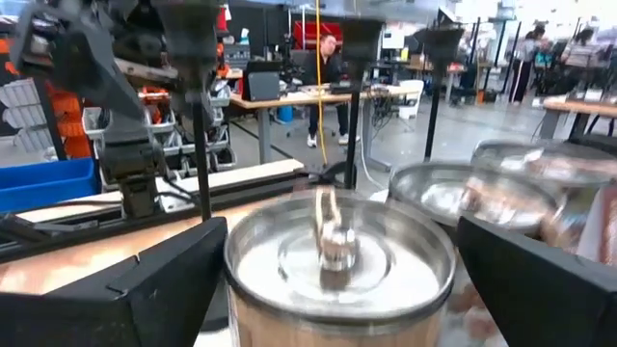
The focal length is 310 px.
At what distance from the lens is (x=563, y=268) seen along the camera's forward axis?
0.220 feet

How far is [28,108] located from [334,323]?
269.9 centimetres

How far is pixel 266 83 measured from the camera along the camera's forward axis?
214.4 centimetres

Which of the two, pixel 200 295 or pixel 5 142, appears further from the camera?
pixel 5 142

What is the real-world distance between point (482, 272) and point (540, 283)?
0.02 m

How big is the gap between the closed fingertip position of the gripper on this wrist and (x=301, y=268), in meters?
0.03

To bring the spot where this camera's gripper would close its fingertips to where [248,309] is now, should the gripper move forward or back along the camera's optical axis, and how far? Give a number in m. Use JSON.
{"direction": "back", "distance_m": 0.035}

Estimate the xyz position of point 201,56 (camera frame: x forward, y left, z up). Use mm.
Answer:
(158, 55, 60)

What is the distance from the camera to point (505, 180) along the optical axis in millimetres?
180

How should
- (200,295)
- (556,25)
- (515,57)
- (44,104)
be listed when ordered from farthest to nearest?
(515,57), (556,25), (44,104), (200,295)

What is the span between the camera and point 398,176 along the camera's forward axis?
0.542 ft

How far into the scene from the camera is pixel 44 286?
0.40 metres

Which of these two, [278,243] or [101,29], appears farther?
[101,29]

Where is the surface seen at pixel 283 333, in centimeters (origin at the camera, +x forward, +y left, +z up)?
(6.9, 0.6, -3.5)

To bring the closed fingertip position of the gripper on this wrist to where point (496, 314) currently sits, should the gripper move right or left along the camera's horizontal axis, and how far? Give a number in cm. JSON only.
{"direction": "right", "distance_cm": 4.2}

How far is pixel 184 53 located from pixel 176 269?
4.71 inches

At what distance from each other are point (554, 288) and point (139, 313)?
3.50 inches

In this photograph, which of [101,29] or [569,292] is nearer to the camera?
[569,292]

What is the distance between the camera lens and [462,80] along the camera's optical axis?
534.3cm

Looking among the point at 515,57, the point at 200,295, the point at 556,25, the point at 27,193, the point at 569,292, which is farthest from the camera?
the point at 515,57

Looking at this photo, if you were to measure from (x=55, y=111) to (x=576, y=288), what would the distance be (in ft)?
8.66

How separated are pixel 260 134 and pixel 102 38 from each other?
89.07 inches

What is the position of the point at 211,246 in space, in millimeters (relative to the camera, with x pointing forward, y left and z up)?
(94, 30, -21)

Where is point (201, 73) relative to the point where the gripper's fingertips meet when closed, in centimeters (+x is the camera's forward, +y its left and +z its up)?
(5.5, 6.8, 7.2)

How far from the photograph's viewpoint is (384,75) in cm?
457.2

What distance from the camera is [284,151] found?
345.4cm

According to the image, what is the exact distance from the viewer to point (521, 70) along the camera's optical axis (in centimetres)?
466.8
